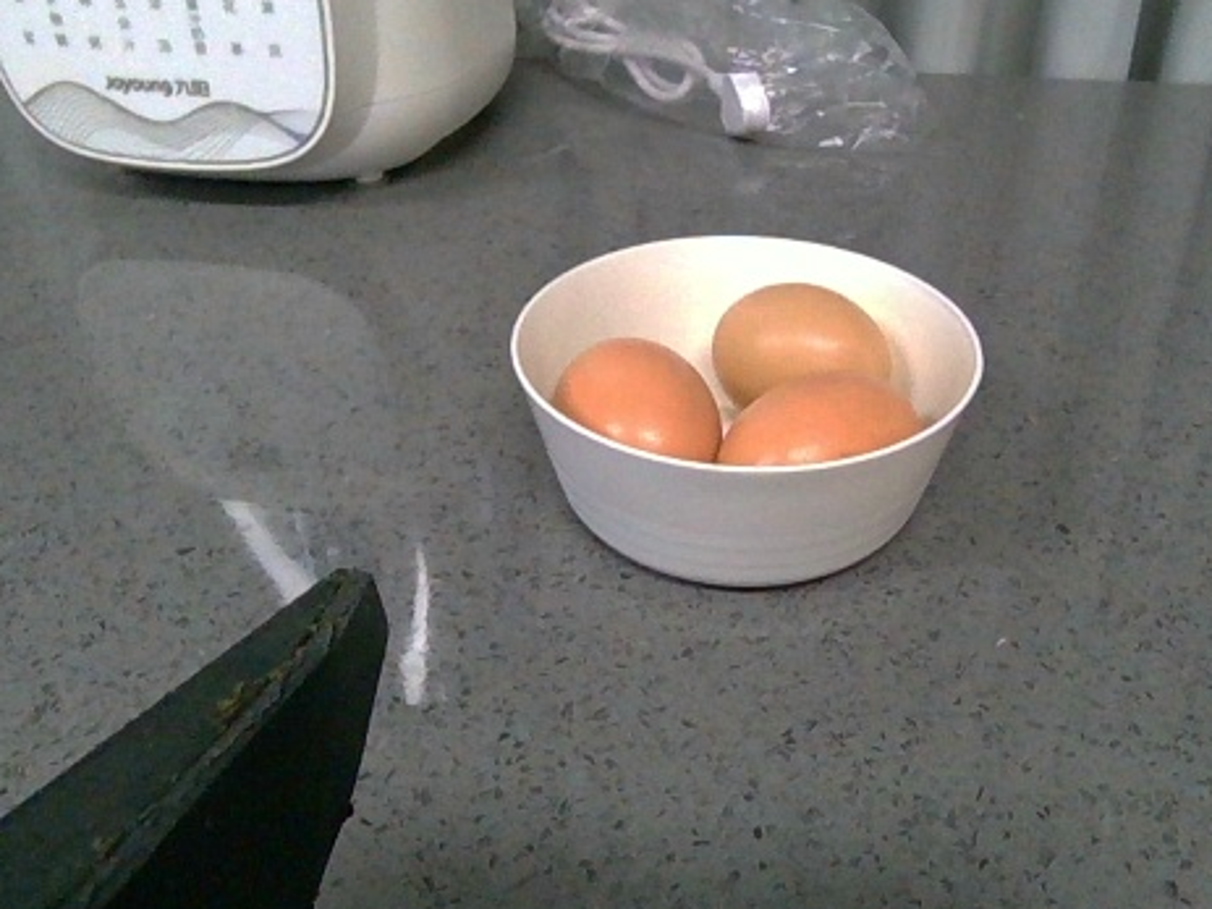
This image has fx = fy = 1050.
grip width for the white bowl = 0.107 meters
